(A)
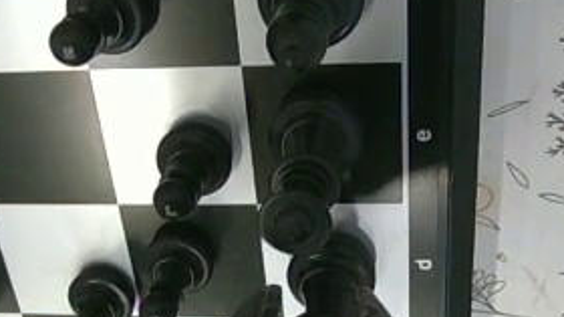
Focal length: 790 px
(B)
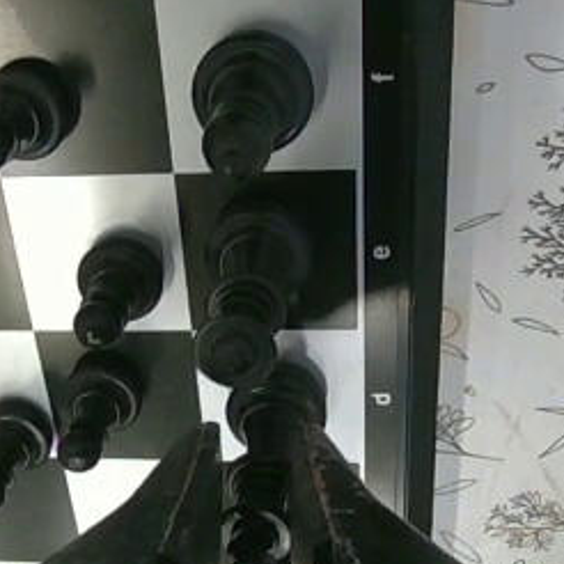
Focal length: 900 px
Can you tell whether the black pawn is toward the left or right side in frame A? left
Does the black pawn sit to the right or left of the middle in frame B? left
